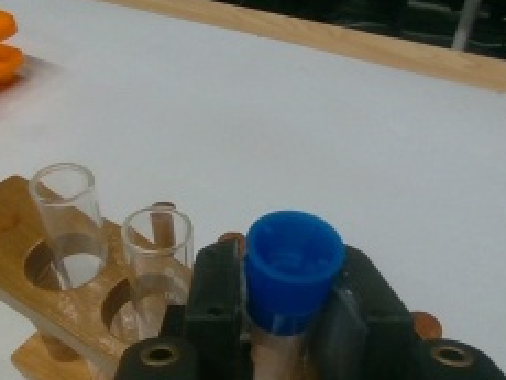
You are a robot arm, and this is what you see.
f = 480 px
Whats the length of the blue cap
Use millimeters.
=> 22 millimetres
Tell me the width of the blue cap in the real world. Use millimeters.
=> 15 millimetres
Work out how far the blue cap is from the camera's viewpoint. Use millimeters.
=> 88 millimetres
